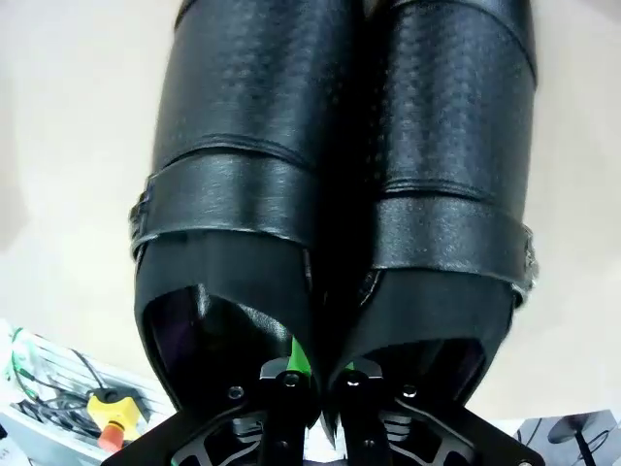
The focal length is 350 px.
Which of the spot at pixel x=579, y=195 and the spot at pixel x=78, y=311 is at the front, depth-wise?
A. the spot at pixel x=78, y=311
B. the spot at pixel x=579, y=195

B

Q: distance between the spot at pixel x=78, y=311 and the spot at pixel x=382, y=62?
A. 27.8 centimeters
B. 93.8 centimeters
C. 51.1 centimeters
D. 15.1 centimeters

A

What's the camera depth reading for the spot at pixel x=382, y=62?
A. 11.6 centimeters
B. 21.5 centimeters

A

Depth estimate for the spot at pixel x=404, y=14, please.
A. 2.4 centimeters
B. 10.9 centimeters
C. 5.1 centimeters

B

